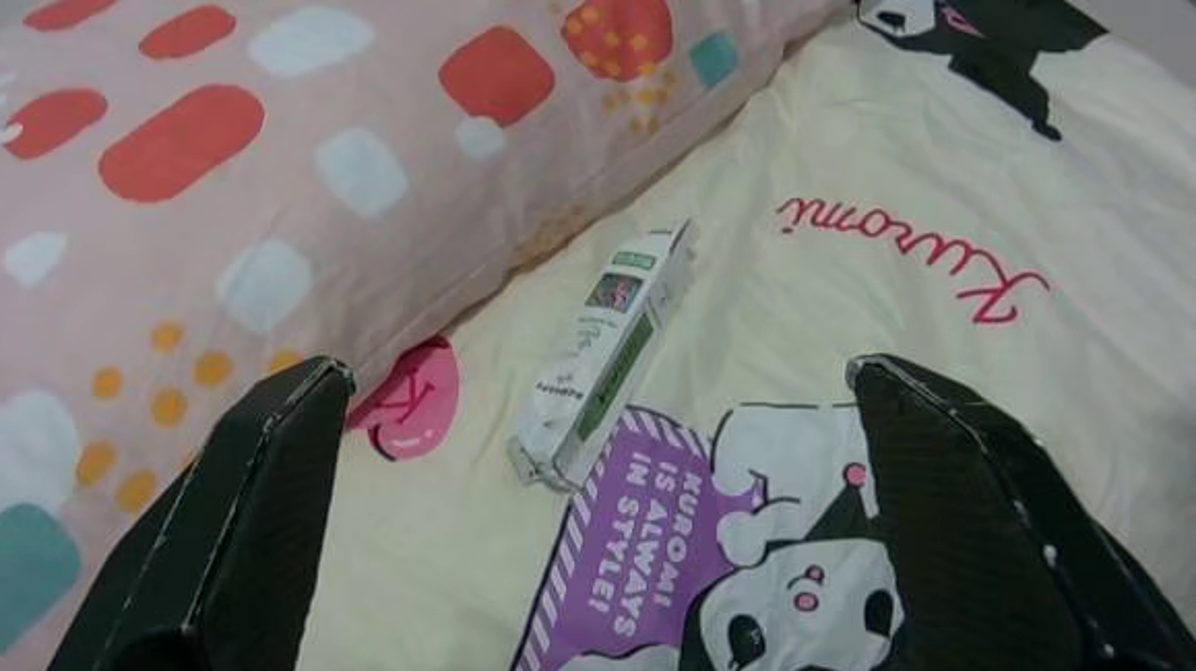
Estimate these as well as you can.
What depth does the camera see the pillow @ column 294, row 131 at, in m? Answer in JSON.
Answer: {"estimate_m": 0.394}
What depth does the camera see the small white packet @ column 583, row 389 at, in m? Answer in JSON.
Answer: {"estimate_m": 0.396}
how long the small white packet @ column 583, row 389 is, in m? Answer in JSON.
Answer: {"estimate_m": 0.151}
